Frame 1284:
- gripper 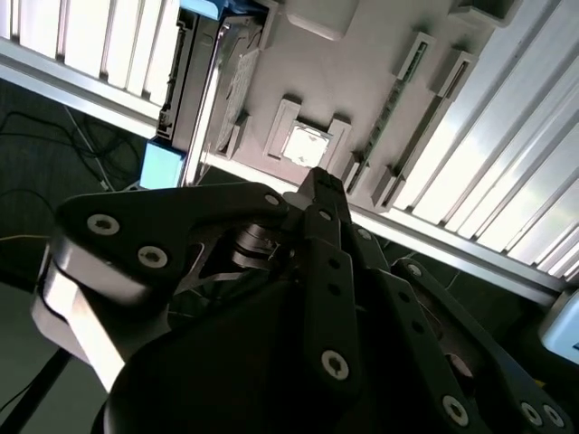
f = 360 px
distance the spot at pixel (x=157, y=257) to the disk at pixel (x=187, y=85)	120 millimeters
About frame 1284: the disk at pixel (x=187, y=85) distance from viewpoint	169 millimeters
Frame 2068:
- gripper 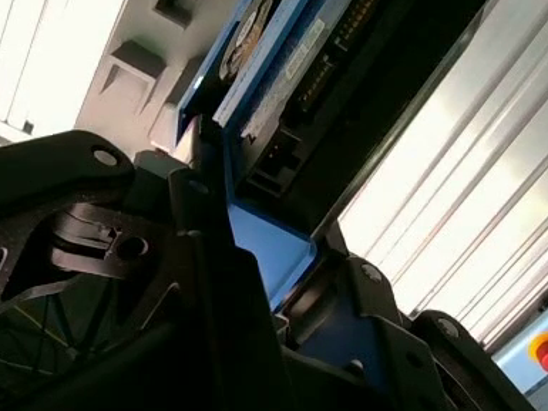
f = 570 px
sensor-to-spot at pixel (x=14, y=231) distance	88 millimeters
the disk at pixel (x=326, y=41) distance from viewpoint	127 millimeters
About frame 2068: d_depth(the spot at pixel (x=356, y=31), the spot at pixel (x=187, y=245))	25 millimeters
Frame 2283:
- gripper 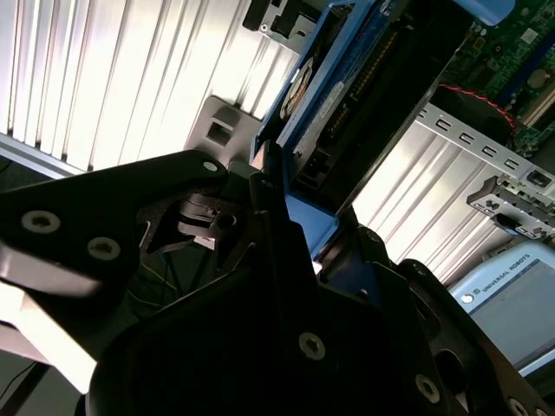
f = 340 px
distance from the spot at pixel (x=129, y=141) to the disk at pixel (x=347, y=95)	419 millimeters
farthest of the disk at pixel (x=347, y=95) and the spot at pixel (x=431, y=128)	the spot at pixel (x=431, y=128)
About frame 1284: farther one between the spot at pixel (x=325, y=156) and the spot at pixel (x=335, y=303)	the spot at pixel (x=325, y=156)
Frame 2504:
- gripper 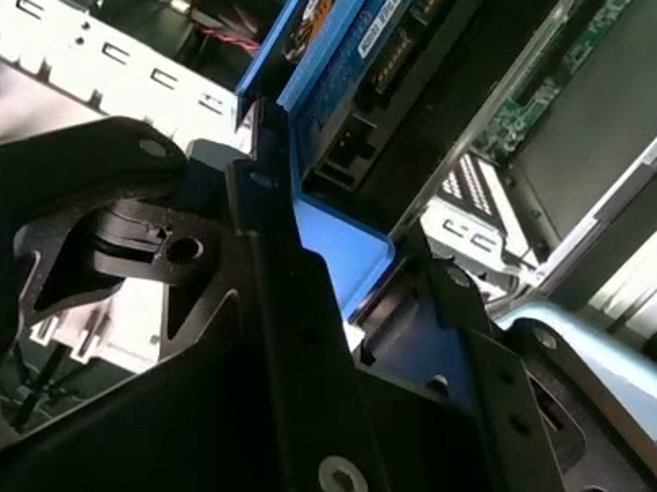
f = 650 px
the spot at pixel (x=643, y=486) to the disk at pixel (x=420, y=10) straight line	89 millimeters
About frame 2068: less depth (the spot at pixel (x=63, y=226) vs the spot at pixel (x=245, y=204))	the spot at pixel (x=63, y=226)
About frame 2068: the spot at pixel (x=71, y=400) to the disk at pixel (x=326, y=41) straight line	92 millimeters
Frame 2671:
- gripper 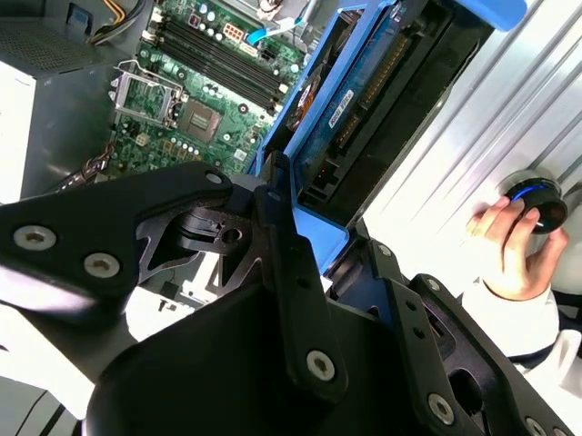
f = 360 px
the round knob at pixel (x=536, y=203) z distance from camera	389 millimeters
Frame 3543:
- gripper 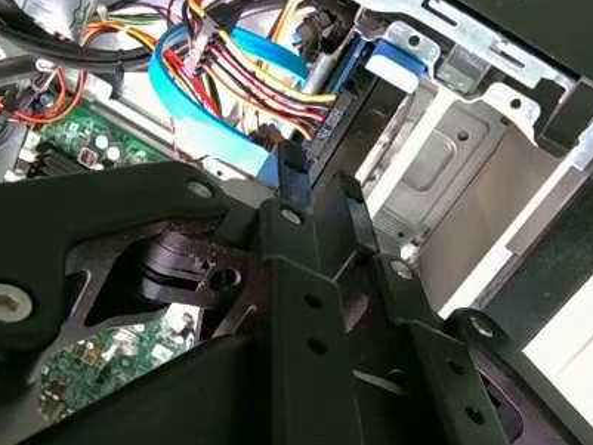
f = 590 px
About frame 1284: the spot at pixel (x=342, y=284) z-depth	88 millimeters
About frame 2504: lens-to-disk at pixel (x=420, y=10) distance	123 millimeters
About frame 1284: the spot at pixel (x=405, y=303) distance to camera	90 millimeters
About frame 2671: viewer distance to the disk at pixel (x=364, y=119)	127 millimeters
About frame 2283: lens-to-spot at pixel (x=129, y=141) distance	474 millimeters
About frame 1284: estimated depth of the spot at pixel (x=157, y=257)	74 millimeters
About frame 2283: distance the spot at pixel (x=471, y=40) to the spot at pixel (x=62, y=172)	561 millimeters
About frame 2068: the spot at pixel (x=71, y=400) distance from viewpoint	67 millimeters
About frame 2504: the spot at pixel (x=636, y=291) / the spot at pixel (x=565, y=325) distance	73 millimeters
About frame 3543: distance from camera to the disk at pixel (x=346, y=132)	200 millimeters
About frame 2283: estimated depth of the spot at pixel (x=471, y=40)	366 millimeters
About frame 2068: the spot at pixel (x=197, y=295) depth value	88 millimeters
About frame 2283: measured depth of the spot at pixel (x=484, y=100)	258 millimeters
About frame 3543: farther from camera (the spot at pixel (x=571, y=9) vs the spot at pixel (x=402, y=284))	the spot at pixel (x=571, y=9)
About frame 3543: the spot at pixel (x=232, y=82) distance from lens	195 millimeters
